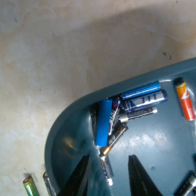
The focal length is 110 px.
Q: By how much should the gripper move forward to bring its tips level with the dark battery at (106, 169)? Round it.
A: Along where the gripper points, the separation between its tips and the dark battery at (106, 169) is 3 cm.
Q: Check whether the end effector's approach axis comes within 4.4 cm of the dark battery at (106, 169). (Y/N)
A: N
